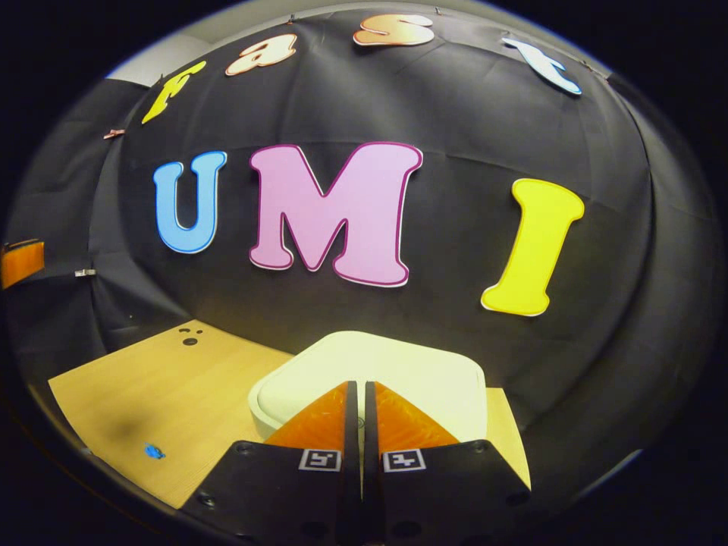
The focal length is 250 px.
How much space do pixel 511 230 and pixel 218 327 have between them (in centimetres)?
86.6

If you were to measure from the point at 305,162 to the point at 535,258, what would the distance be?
485 millimetres

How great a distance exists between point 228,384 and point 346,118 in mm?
741

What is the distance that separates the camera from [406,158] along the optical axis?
379 mm

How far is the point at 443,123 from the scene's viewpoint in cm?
34.3

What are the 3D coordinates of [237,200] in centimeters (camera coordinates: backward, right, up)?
(-48.2, -28.9, 19.1)

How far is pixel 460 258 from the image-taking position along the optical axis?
41.4cm

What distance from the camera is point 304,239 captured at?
47.7 cm

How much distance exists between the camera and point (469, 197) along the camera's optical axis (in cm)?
37.4

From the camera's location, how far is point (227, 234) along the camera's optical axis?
1.699 ft

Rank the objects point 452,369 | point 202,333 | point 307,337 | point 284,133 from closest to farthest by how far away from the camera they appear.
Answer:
1. point 452,369
2. point 284,133
3. point 307,337
4. point 202,333

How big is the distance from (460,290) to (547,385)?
0.457m

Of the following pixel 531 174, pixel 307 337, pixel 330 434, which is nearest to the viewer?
pixel 330 434

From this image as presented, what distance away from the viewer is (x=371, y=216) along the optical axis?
42.8 centimetres

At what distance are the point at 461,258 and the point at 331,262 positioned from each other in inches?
9.84

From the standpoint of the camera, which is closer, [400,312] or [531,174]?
[531,174]

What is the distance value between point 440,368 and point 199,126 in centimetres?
79.9

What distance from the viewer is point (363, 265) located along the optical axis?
46.5cm

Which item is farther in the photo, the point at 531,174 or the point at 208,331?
the point at 208,331

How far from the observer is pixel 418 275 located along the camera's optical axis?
0.447m

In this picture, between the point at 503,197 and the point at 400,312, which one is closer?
the point at 503,197

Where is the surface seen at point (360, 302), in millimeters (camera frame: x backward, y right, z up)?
(-501, -7, -69)

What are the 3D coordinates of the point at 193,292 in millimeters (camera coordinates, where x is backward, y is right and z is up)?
(-629, -538, -64)
